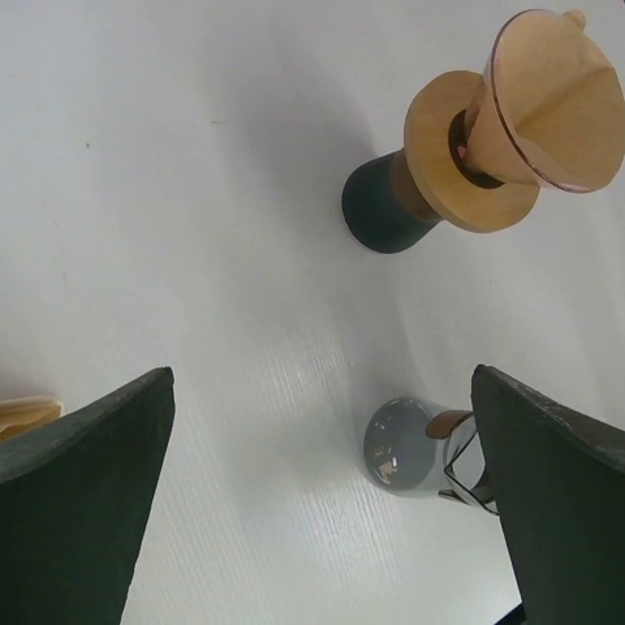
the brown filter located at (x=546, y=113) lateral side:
Right.
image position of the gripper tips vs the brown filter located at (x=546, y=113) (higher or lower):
Lower.
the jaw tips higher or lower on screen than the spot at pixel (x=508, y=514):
Higher.
